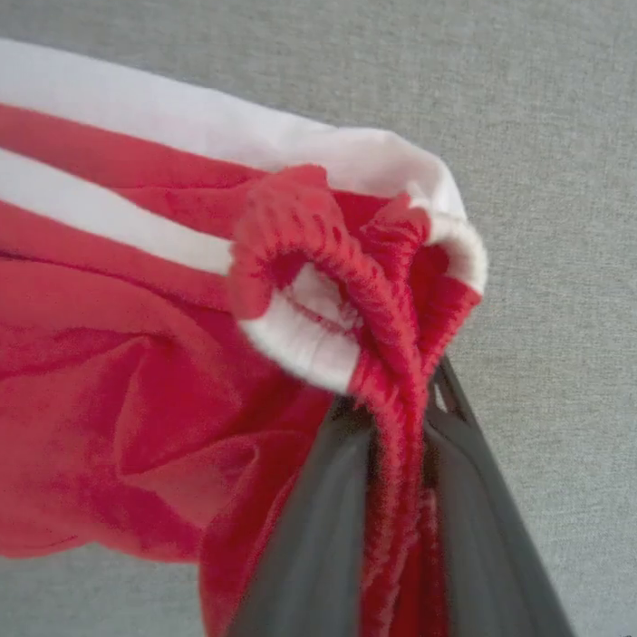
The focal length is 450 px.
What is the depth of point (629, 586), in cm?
20.2
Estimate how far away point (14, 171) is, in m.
0.12
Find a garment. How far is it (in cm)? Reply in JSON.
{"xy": [78, 361], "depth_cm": 13.3}
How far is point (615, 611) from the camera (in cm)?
20.3
